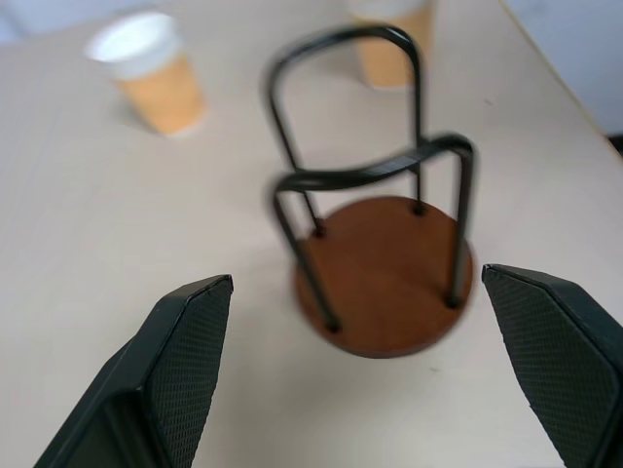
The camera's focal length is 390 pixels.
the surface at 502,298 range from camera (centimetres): 9
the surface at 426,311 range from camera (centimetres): 19
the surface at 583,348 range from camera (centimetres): 7
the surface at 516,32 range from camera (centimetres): 32
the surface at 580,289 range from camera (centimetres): 8
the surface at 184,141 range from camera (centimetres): 33
